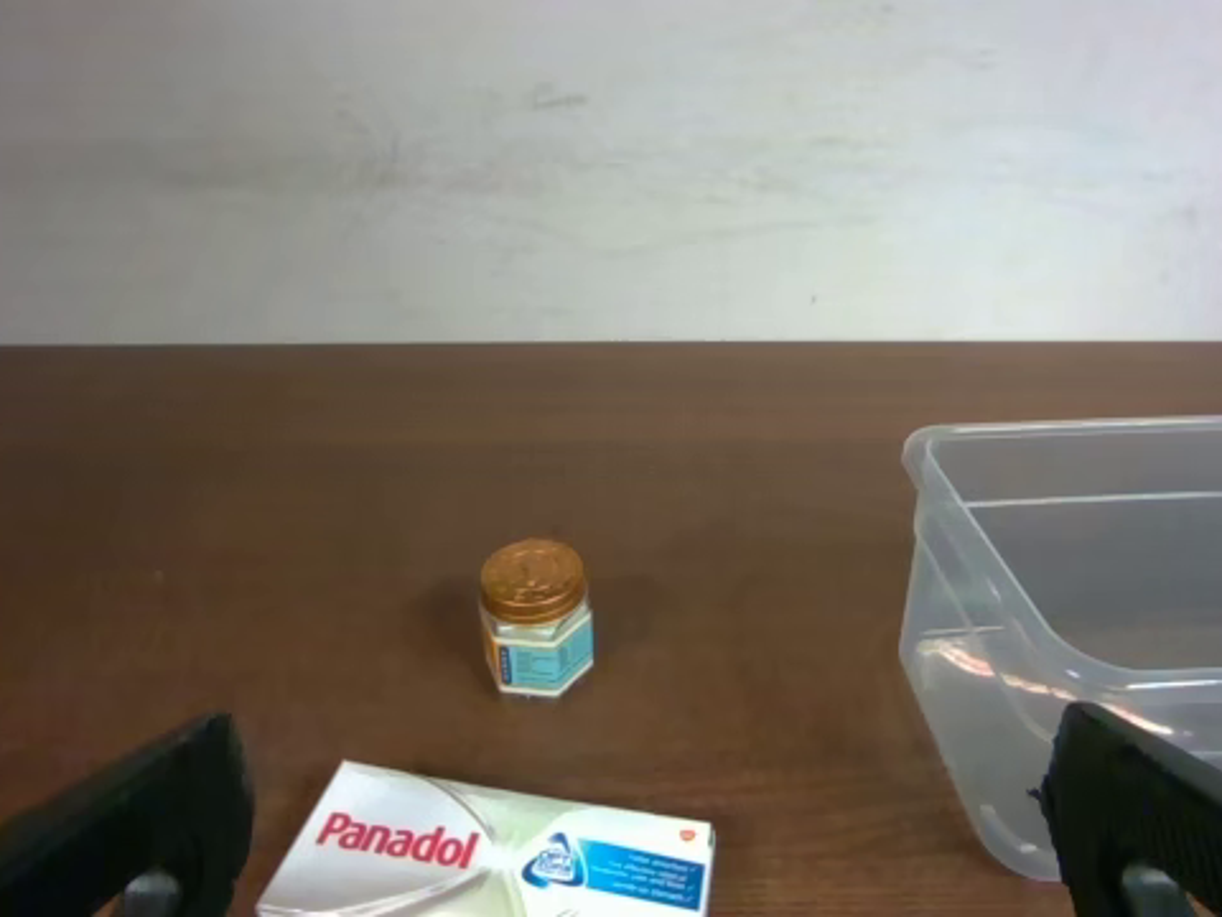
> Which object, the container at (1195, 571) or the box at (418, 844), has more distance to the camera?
The container.
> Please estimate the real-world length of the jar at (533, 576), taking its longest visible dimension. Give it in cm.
6.0 cm.
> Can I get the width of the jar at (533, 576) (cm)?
4.1 cm.
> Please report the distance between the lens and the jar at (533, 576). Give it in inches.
12.1 in.
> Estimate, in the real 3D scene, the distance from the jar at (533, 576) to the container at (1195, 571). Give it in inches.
11.0 in.
